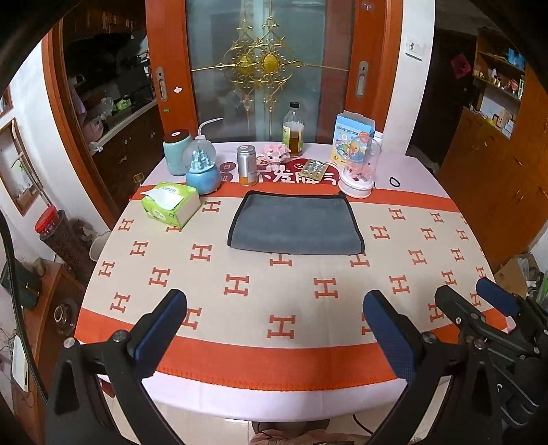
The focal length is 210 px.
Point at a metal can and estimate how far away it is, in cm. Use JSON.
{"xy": [246, 152], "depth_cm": 52.8}
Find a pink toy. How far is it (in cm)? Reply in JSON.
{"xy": [276, 153], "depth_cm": 61.6}
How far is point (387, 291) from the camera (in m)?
0.382
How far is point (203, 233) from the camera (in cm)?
48.2
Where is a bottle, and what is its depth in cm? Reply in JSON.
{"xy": [294, 124], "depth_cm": 63.0}
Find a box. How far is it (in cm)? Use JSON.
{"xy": [170, 203], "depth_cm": 45.9}
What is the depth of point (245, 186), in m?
0.598
